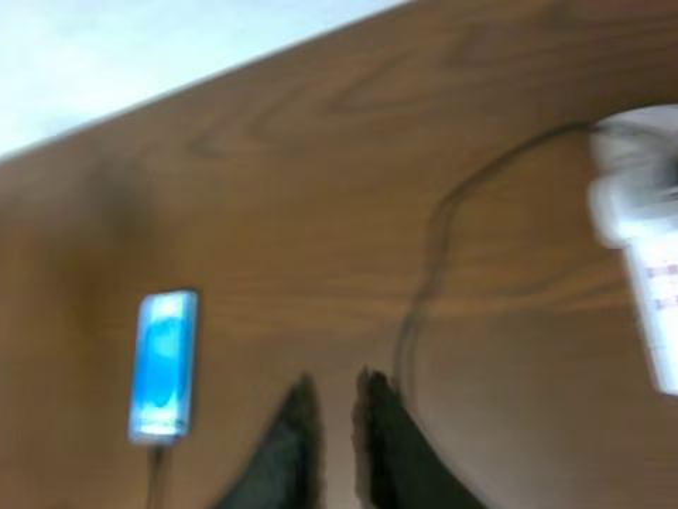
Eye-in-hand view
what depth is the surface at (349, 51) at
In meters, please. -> 0.519 m
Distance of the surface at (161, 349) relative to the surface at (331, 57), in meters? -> 0.390 m
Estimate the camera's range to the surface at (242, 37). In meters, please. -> 0.549 m
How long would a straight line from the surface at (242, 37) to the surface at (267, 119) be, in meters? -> 0.106 m
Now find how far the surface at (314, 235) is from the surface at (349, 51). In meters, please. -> 0.218 m
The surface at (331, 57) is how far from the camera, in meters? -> 0.530 m
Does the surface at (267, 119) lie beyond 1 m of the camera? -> No
